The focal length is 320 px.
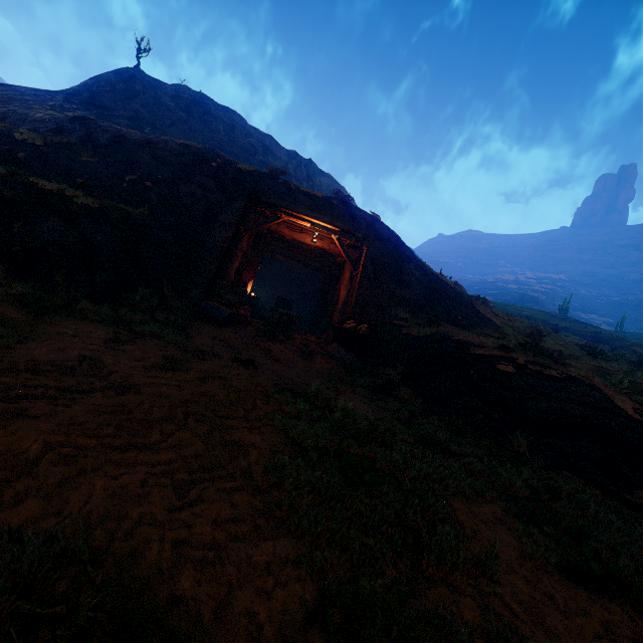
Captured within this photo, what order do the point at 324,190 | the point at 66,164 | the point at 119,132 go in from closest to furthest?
1. the point at 66,164
2. the point at 119,132
3. the point at 324,190

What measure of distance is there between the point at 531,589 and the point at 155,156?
19892 mm

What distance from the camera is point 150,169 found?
49.9ft

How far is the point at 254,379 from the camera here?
6.25m

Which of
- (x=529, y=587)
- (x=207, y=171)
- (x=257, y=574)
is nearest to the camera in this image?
(x=257, y=574)

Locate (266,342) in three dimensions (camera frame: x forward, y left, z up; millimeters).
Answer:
(10125, 1724, -649)

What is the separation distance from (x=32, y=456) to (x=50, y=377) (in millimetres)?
1635

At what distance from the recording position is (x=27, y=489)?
2.02 m

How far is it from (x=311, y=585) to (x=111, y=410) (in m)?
2.61

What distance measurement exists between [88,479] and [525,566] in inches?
150

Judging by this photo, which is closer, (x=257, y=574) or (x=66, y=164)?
(x=257, y=574)

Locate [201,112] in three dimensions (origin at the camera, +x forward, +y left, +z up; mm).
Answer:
(37219, 13899, 24250)

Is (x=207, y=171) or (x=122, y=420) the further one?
(x=207, y=171)

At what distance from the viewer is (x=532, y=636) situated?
2.05 m

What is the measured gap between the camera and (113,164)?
1454cm

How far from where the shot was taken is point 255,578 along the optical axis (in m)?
1.95

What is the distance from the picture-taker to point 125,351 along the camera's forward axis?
535cm

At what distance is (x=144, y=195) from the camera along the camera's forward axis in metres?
13.0

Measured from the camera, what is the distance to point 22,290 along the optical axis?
6.33 meters

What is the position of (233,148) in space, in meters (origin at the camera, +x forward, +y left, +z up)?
(37.19, 10.17, 20.05)

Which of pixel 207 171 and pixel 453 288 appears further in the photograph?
pixel 453 288

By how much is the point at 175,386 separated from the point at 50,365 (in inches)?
56.5

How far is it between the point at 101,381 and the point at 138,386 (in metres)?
0.40
